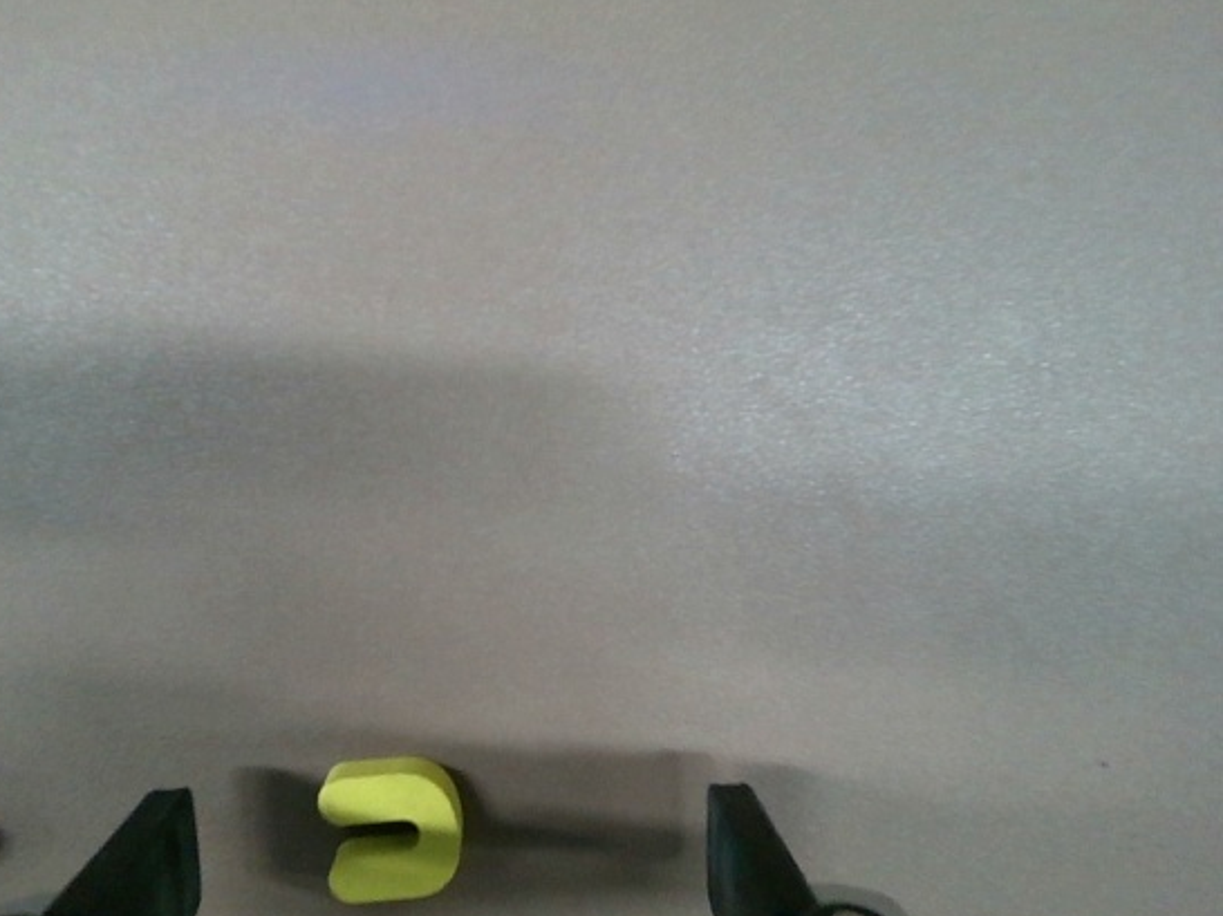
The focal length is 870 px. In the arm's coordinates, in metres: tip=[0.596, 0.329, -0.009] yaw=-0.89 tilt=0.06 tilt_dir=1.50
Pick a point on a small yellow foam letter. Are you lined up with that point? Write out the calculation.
Small yellow foam letter: at (408, 791)
Where the gripper would land: (453, 798)
Offset right in the image ≈ -0.007 m
Offset up in the image ≈ 0.007 m
Image right, in the arm's axes = (cos(yaw), sin(yaw)) = (cos(-0.89), sin(-0.89)) = (0.629, -0.777)
Image up, in the arm's axes = (-sin(yaw), cos(yaw)) = (0.777, 0.629)
Move = offset right * image right + offset up * image up = -0.007 * (0.629, -0.777) + 0.007 * (0.777, 0.629) = (0.001, 0.010) m
Goal = tip + move = (0.596, 0.329) + (0.001, 0.010) = (0.597, 0.339) m
Length of the move = sqrt(0.001^2 + 0.010^2) = 0.010 m
Lined up (within 0.02 m)? 0.010 < 0.02, so yes
